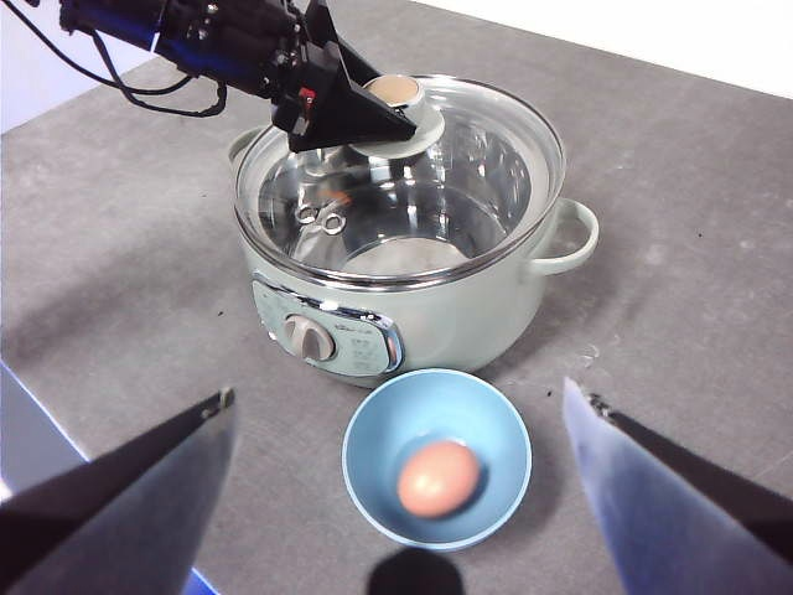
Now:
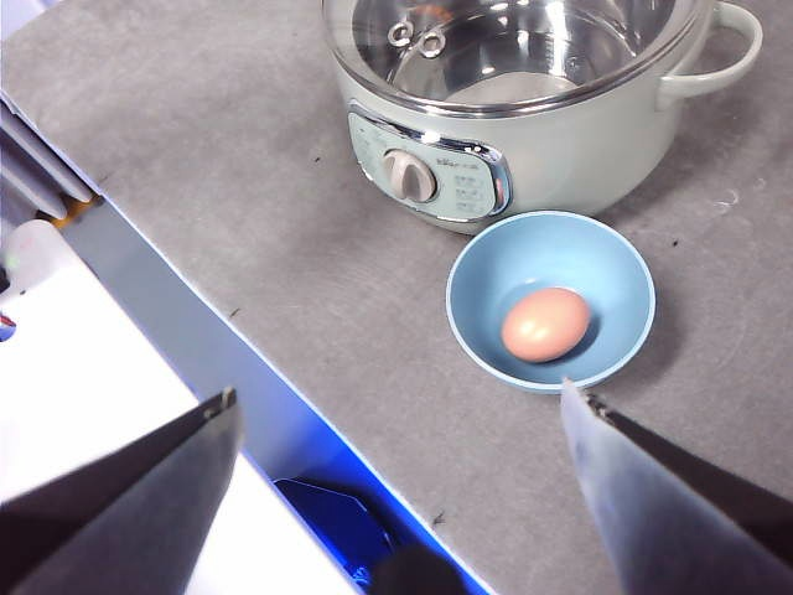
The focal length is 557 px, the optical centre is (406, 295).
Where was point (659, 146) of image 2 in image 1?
[528, 311]
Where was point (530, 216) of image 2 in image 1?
[421, 373]
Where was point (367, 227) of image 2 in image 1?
[268, 380]
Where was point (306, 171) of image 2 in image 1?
[208, 325]
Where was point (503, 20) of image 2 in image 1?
[393, 196]
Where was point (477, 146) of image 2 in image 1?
[371, 315]
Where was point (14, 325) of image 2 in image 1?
out of view
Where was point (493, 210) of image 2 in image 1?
[388, 368]
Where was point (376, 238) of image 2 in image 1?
[276, 392]
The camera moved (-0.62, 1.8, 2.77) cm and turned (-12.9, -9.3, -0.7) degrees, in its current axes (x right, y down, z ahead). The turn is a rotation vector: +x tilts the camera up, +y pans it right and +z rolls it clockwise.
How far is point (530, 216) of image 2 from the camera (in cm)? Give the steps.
Same point in image 1: (421, 373)
Lens distortion: small
With the camera's turn undone = (421, 373) rotated by (12.9, 9.3, 0.7) degrees = (512, 248)
Shift in y = 248 - 216 = 32 px
Pixels from centre = 248 - 295 = -47 px
Depth = (focal length * move down - pixels from centre * move ahead) / shift = (557 * 1.8 - (-47) * 2.77) / 32 = (1002.6 - (-130.19)) / 32 = 1132.79 / 32 = 35.4 cm
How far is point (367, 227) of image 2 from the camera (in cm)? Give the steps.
Same point in image 1: (268, 380)
Lens distortion: small
With the camera's turn undone = (268, 380) rotated by (12.9, 9.3, 0.7) degrees = (362, 252)
Shift in y = 252 - 227 = 25 px
Pixels from centre = 252 - 295 = -43 px
Depth = (focal length * move down - pixels from centre * move ahead) / shift = (557 * 1.8 - (-43) * 2.77) / 25 = (1002.6 - (-119.11)) / 25 = 1121.71 / 25 = 44.9 cm
